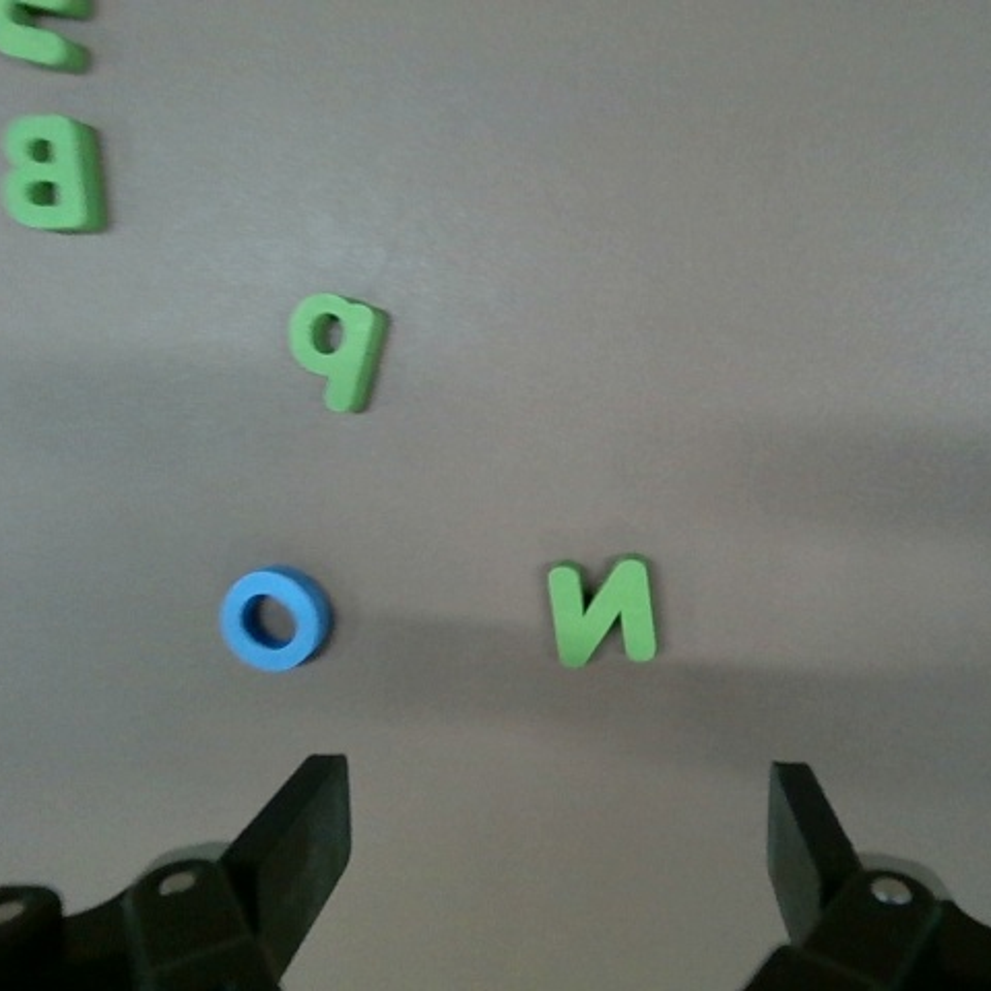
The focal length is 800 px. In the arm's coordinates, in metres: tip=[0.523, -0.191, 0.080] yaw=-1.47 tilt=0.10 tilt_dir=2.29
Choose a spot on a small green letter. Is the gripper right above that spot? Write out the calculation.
Small green letter: at (624, 599)
Going straight down, the gripper lands at: (599, 661)
Error right in the picture ~ 0.008 m
Error up in the picture ~ 0.022 m
Picture right, in the arm's axes = (cos(yaw), sin(yaw)) = (cos(-1.47), sin(-1.47)) = (0.101, -0.995)
Picture up, in the arm's axes = (-sin(yaw), cos(yaw)) = (0.995, 0.101)
Move = error right * picture right + error up * picture up = 0.008 * (0.101, -0.995) + 0.022 * (0.995, 0.101) = (0.023, -0.006) m
Goal = tip + move = (0.523, -0.191) + (0.023, -0.006) = (0.546, -0.197) m
Distance to move = sqrt(0.023**2 + (-0.006)**2) = 0.024 m
Lined up (within 0.02 m)? 0.024 >= 0.02, so no
